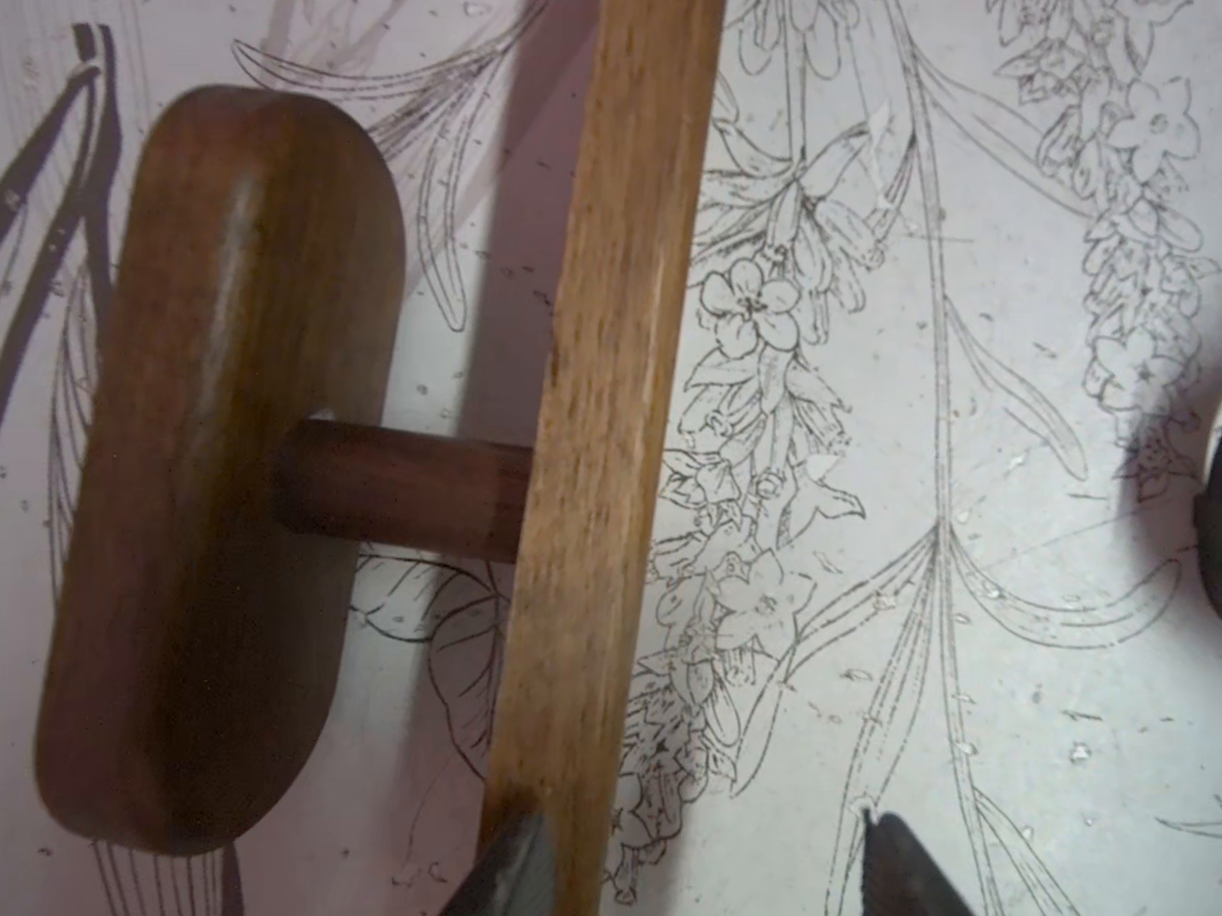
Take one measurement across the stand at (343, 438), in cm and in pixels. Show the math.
Real size ≈ 8.7 cm
Edge pixels: (96, 404), (656, 482)
Apparent size = √((656 − 96)² + (482 − 404)²) = 565 px
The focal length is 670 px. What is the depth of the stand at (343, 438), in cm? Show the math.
Depth = focal length × real size ÷ apparent size = 670 × 8.7 ÷ 565 = 10.3 cm
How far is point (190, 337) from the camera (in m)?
0.10
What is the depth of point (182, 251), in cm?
10.3
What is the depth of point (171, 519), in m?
0.10
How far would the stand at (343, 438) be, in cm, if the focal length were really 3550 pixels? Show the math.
Depth = focal length × real size ÷ apparent size = 3550 × 8.7 ÷ 565 = 54.7 cm
